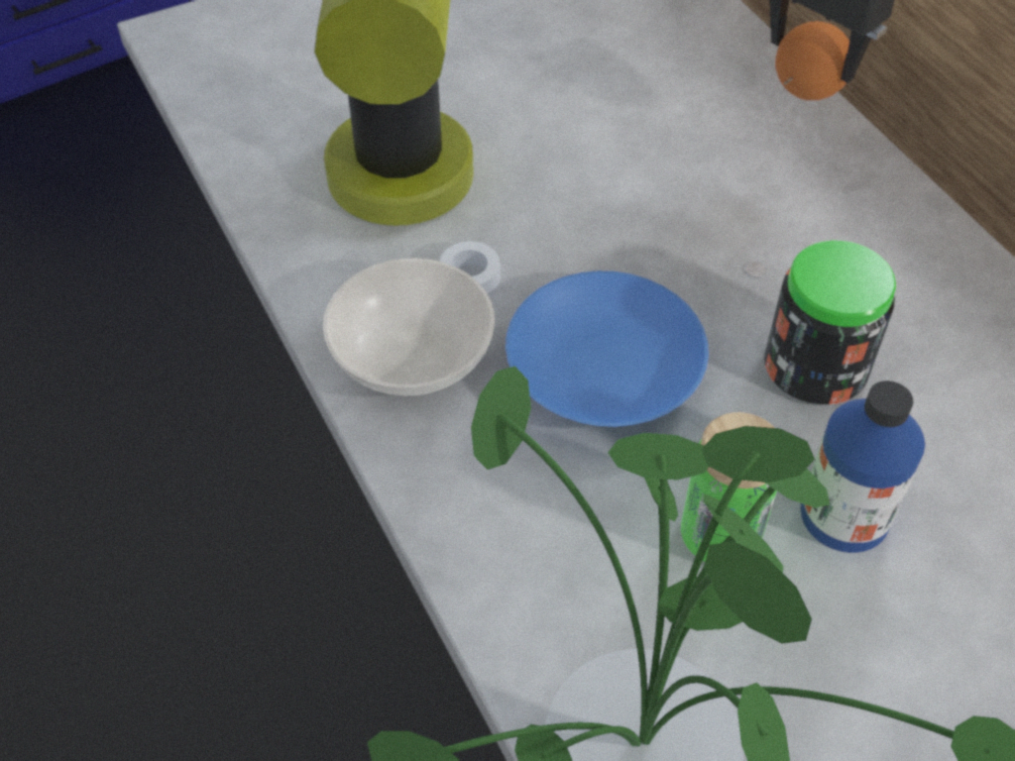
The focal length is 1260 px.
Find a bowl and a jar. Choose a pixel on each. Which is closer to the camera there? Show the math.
Bowl: pixel (408, 326), depth ≈ 107.3 cm
Jar: pixel (830, 322), depth ≈ 94.8 cm
Comparison: 94.8 < 107.3
Closer to the camera: jar
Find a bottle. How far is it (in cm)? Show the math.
Pixel: (865, 469)
Edges: (820, 446), (909, 485)
Span in pixels = √((909 - 820)² + (485 - 446)²) = 97 px
Physical span ≈ 6.6 cm
Depth = focal length · physical span / span in pixels = 1260 · 6.6 / 97 = 85.7 cm
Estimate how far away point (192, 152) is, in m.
1.216
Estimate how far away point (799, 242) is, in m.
1.141
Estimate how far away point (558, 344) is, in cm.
106.0
